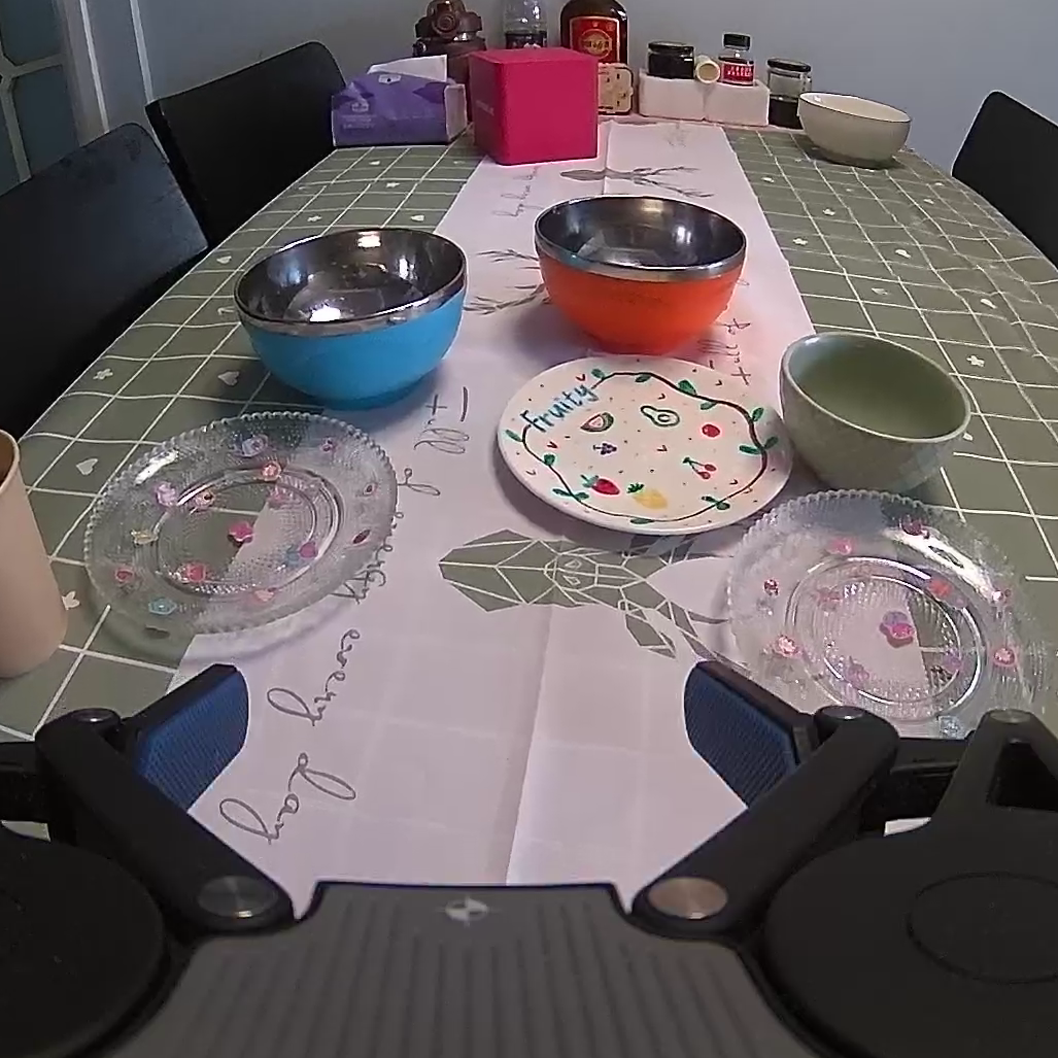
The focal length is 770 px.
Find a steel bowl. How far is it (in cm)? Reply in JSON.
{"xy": [344, 334], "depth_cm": 36.6}
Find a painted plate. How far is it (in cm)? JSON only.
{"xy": [658, 446], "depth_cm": 37.8}
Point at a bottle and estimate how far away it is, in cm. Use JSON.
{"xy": [590, 23], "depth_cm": 94.6}
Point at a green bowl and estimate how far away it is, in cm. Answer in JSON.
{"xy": [882, 385], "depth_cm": 36.5}
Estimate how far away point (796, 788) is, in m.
0.08
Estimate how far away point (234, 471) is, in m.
0.38
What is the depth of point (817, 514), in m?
0.33
